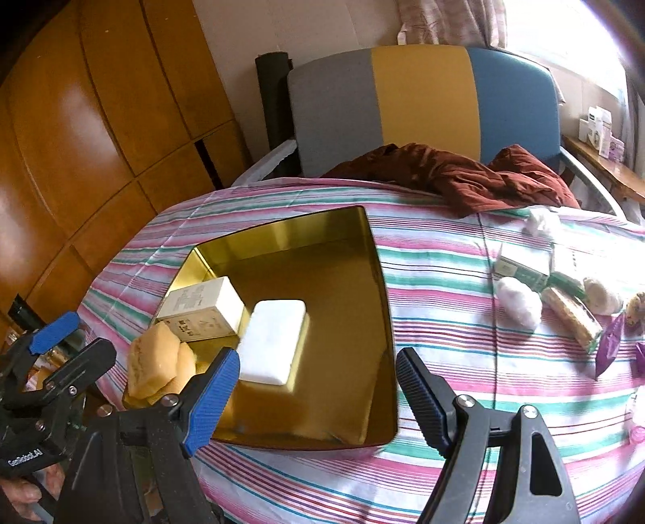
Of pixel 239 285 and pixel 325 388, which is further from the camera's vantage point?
pixel 239 285

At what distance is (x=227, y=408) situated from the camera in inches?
8.55

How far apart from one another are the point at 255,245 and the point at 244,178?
49.2 cm

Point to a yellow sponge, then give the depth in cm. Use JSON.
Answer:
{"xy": [155, 363], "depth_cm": 18.8}

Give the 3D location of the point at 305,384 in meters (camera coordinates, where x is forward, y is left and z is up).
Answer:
(0.220, 0.010, -0.097)

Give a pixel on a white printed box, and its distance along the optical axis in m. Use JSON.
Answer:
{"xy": [202, 306], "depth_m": 0.251}

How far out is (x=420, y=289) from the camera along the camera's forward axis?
10.26 inches

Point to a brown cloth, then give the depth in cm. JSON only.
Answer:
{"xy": [464, 173], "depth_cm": 31.6}

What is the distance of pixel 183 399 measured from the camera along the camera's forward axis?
7.2 cm

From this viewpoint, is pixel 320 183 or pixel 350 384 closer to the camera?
pixel 350 384

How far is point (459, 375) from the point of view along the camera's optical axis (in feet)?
0.599

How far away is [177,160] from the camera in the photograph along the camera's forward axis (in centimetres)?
92.1

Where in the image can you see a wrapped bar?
(573, 319)

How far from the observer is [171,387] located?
7.81 inches

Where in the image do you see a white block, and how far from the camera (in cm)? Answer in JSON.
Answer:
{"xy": [274, 341], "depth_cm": 23.3}

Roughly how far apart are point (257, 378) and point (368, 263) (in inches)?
7.43

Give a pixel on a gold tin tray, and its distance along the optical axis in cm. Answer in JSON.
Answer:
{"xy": [282, 238], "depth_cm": 35.7}

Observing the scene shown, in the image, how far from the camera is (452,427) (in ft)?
0.198

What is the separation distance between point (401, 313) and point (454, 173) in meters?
0.250

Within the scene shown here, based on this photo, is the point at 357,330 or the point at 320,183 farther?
the point at 320,183

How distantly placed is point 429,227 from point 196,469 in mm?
417

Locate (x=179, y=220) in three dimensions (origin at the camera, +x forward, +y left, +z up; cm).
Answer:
(62.1, 39.5, 17.7)

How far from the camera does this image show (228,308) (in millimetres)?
270
